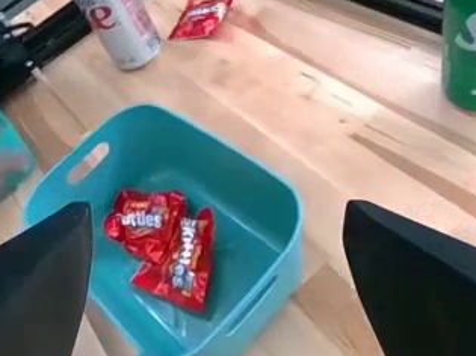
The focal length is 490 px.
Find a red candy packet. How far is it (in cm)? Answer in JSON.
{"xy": [174, 279], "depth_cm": 36.9}
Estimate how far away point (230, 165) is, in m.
0.37
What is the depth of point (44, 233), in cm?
8.7
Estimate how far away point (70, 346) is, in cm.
9.1
